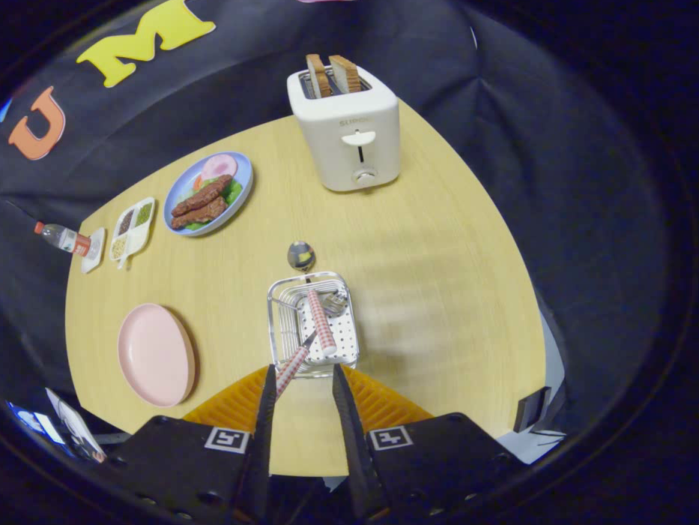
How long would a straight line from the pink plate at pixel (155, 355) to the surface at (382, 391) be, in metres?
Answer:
0.398 m
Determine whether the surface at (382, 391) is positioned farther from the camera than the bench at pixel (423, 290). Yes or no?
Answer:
no
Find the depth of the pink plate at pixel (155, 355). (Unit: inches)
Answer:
11.0 in
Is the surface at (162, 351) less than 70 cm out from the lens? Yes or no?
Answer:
yes
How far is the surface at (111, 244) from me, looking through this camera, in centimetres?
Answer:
36.1 cm
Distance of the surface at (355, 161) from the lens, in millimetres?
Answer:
281 mm
